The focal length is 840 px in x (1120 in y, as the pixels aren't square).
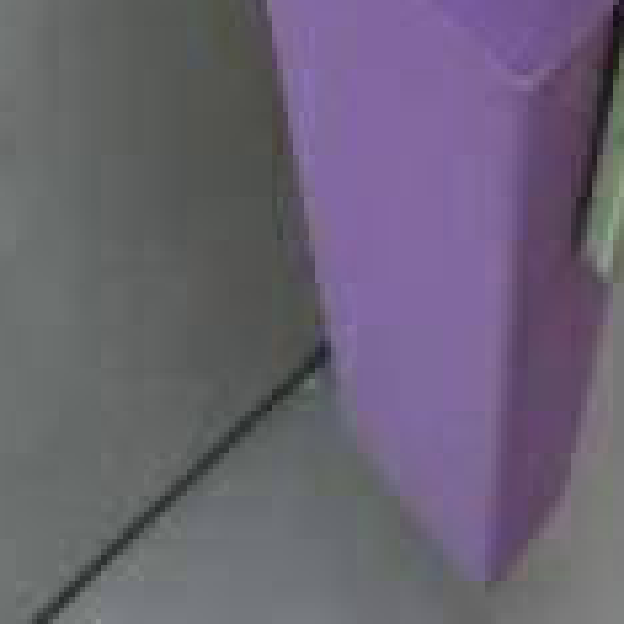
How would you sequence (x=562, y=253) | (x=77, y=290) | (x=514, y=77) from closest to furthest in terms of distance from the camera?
(x=514, y=77)
(x=562, y=253)
(x=77, y=290)

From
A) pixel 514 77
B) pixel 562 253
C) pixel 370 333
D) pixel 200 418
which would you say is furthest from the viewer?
pixel 200 418

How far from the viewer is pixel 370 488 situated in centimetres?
33.8

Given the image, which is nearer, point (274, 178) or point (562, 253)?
point (562, 253)

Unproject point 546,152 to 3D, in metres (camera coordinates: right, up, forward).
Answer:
(0.033, 0.017, 0.114)

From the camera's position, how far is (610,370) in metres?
0.350

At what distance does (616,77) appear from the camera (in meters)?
0.115

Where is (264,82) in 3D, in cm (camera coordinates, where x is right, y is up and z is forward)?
(-1.9, 7.0, 34.0)

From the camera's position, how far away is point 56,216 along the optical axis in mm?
312

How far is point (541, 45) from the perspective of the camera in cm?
10.5

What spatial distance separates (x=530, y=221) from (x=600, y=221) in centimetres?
1.7

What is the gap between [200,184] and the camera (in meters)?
0.332

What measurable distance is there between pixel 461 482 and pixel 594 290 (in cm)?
5.4

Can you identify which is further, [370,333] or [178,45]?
[178,45]

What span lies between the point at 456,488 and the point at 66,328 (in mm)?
169

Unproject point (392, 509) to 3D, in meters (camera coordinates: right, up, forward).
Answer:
(0.032, -0.058, 0.333)

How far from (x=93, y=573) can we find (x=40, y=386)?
0.194 ft

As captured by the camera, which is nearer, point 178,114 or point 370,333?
point 370,333

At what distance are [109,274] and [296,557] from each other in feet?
0.349

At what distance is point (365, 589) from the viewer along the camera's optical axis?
320 mm

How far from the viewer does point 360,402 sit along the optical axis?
23.5 cm

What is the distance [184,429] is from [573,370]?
0.626ft

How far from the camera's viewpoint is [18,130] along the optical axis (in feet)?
1.001
